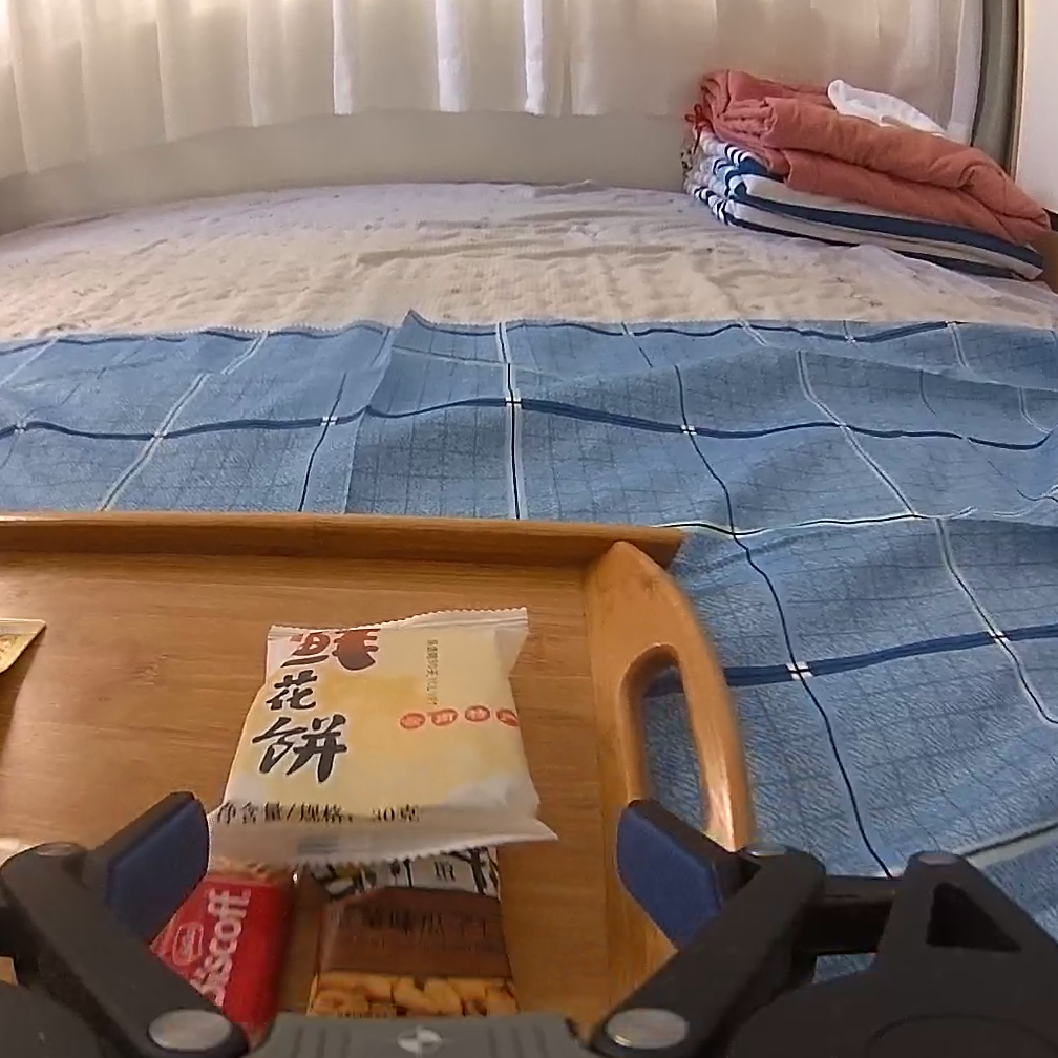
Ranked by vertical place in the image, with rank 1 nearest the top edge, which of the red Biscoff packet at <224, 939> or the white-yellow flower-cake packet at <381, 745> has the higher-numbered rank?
The red Biscoff packet.
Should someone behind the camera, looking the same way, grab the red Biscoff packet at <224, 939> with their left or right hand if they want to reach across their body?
Right.
